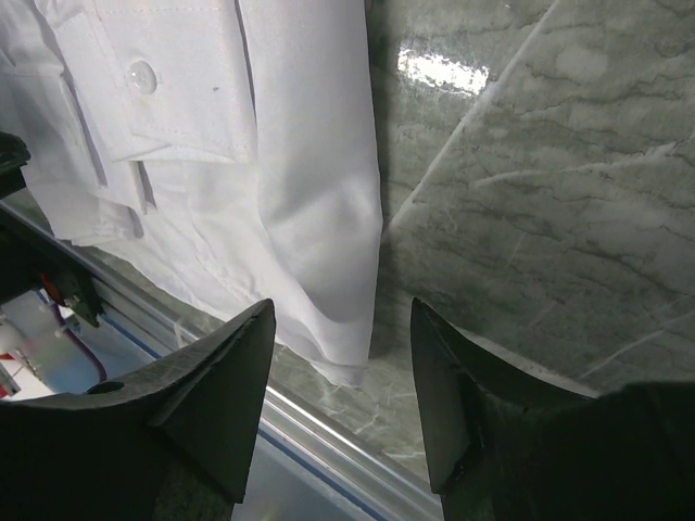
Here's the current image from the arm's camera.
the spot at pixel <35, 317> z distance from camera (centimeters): 52.6
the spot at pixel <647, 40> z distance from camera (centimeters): 8.4
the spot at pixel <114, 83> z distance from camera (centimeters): 16.5
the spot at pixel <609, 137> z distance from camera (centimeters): 9.6
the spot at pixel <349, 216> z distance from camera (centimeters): 13.9
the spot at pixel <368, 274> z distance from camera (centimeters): 15.1
